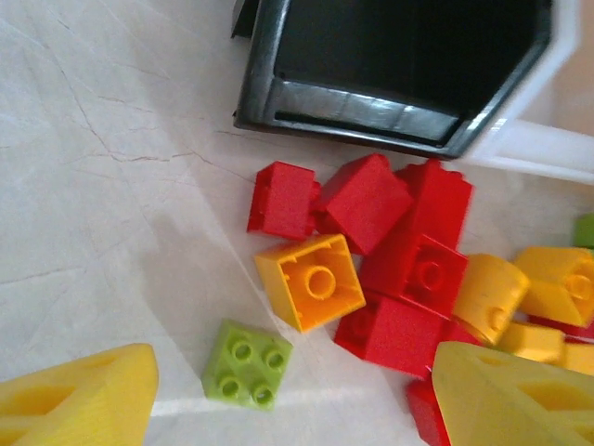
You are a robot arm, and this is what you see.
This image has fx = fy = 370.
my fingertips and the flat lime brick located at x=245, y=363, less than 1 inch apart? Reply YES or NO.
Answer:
NO
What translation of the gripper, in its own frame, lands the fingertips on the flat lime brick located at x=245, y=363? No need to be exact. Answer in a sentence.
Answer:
You'd move 1 inch to the left, 2 inches down and 2 inches forward.
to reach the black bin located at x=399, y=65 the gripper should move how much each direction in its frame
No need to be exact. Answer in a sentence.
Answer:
The move is 2 inches to the right, 2 inches up and 6 inches forward.
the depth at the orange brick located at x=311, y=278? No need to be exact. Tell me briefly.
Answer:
I'd estimate 6 inches.
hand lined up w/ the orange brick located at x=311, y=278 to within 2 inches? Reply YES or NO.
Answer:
YES
